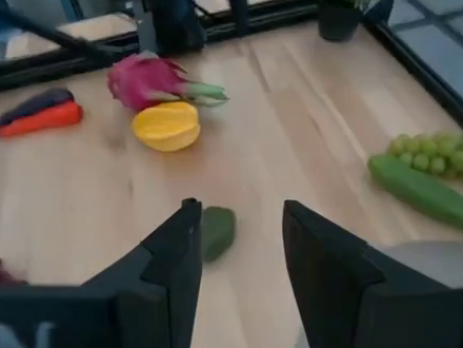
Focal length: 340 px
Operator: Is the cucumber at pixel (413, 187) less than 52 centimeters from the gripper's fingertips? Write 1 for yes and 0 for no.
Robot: 1
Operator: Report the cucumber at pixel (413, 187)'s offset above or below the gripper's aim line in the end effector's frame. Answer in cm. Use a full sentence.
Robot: The gripper's vertical error to the cucumber at pixel (413, 187), expressed in its own frame, is 11.4 centimeters down.
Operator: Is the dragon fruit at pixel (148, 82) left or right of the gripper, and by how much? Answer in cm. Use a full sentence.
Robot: The arm's lateral step to align the jaws with the dragon fruit at pixel (148, 82) is 9.3 centimeters left.
